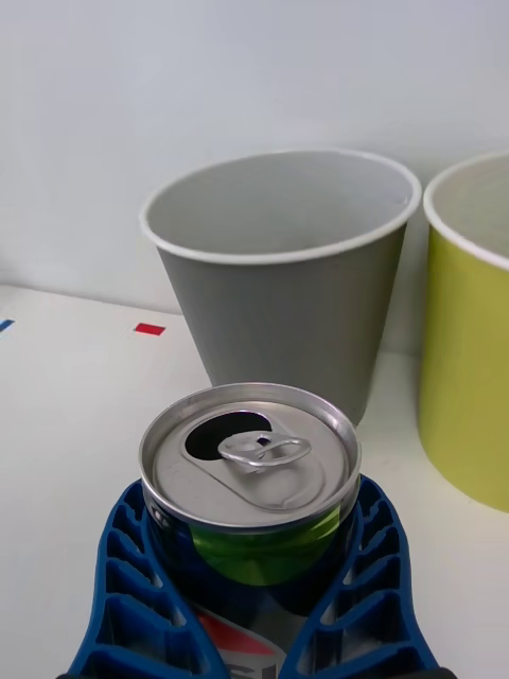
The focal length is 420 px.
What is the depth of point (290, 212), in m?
0.411
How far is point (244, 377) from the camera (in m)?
0.331
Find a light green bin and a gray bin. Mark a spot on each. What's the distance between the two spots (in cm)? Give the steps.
Light green bin: at (467, 361), depth ~ 26.7 cm
Gray bin: at (286, 308), depth ~ 26.6 cm
Difference across the image ~ 12.1 cm
Depth difference = 26.7 - 26.6 = 0.1 cm
Distance = sqrt(difference across the image**2 + depth difference**2) = sqrt(12.1**2 + 0.1**2) = 12.1 cm
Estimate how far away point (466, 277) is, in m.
0.233
